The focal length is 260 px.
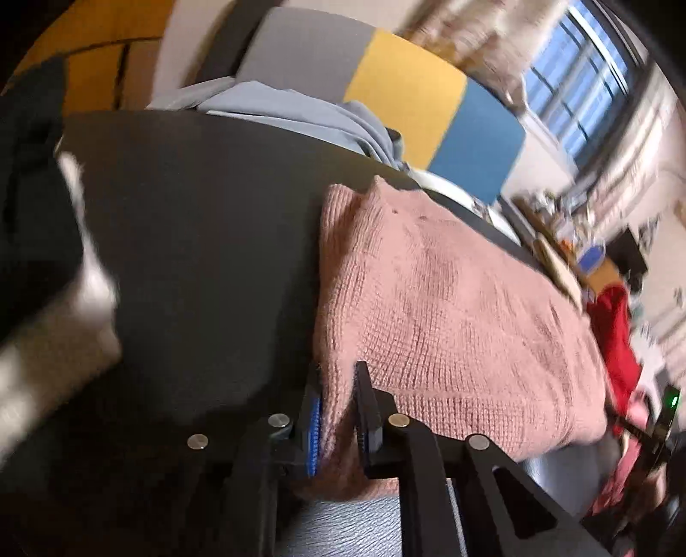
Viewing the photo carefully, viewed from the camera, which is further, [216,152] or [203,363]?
[216,152]

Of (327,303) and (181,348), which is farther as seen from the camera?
(327,303)

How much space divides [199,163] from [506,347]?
12.72 inches

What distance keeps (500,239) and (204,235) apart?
50.3 cm

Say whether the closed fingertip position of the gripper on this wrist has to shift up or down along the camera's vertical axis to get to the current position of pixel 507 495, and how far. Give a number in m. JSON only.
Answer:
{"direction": "down", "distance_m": 0.020}

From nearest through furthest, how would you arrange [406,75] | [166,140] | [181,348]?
1. [181,348]
2. [166,140]
3. [406,75]

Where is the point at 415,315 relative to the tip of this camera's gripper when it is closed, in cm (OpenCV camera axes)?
(4.8, -2.5, 2.8)

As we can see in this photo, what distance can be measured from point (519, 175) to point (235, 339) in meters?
1.626

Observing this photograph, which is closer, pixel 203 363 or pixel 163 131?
pixel 203 363

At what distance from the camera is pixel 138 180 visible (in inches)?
6.63

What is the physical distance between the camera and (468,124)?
74.6 cm

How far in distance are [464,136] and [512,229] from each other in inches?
15.79

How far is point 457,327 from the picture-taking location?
0.169 m

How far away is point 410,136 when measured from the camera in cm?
77.6

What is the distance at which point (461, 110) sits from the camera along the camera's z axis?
2.336ft

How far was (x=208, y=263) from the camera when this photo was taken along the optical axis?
14.7cm

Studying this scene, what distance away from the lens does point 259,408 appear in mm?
109

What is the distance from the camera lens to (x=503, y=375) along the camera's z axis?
15.3cm

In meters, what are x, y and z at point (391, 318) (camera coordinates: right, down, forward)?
(0.031, 0.011, 0.149)

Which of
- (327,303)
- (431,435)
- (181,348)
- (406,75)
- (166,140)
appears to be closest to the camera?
(431,435)

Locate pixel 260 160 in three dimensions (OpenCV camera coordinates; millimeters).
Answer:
(-83, -150, 251)

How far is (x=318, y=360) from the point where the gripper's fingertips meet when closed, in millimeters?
18

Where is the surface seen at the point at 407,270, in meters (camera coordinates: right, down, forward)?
(0.051, -0.020, 0.185)

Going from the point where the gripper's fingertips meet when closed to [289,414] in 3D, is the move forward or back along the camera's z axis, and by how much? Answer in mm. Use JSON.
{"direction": "back", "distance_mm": 52}

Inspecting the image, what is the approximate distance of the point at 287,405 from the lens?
8.4 centimetres

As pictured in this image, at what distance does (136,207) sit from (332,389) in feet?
0.626

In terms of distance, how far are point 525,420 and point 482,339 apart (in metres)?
0.070
